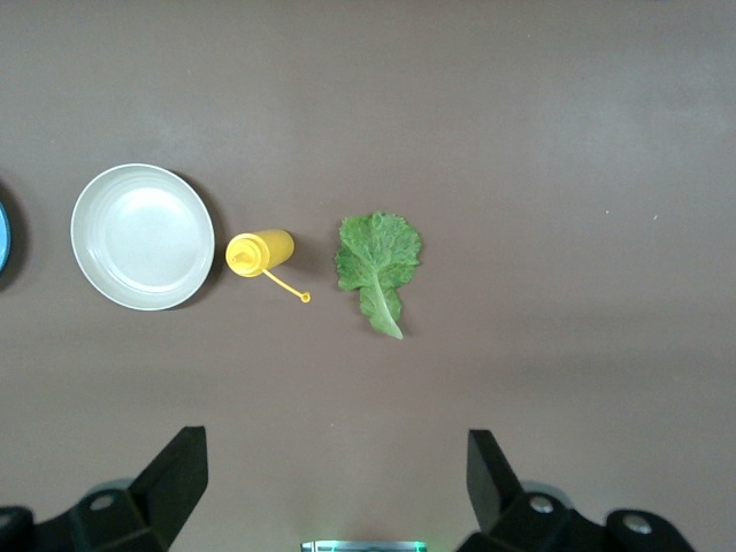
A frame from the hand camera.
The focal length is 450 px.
Would the centre of the photo get closer to the blue plate at pixel [4, 215] if the blue plate at pixel [4, 215] were nudged slightly rightward?
yes
If the arm reached for the image centre instead of the cream-white plate at pixel [142, 224], which way would it be off from the cream-white plate at pixel [142, 224], left or right?
right
